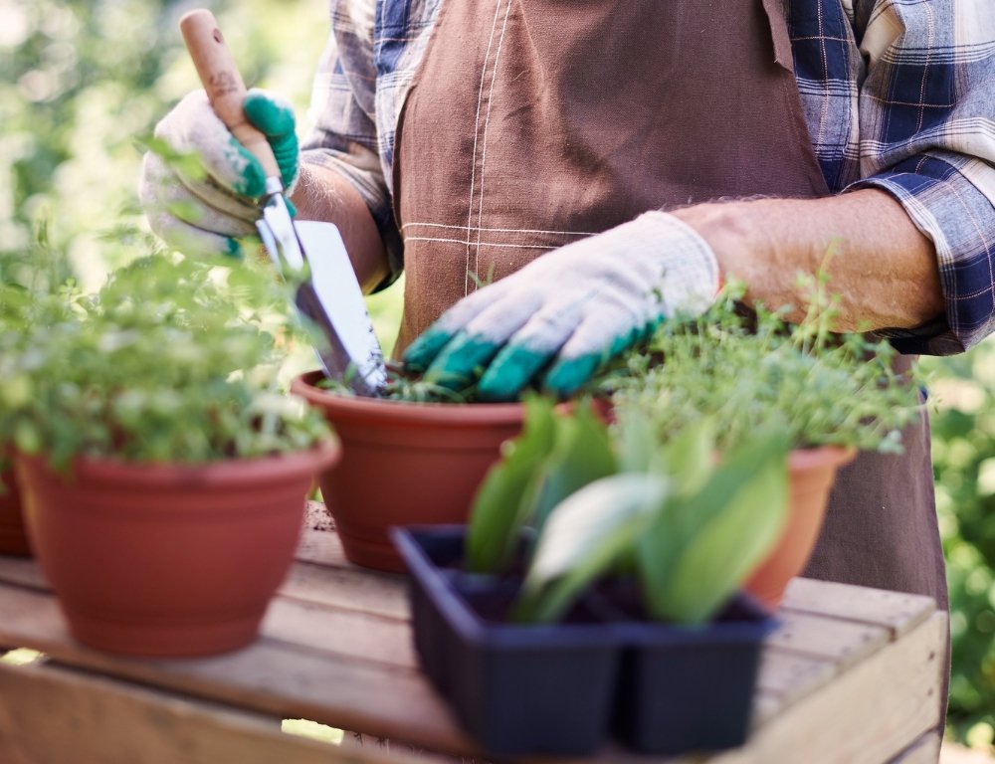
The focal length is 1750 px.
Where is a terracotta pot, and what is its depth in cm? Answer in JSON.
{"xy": [168, 546], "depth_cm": 95.6}
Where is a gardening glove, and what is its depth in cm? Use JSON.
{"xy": [571, 310], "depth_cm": 115.7}
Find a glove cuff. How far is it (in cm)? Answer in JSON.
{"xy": [678, 263], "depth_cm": 122.8}
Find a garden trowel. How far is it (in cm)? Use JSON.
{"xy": [291, 239], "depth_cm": 125.5}
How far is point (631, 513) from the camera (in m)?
0.871
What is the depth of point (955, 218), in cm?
135.0
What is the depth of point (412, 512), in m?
1.108
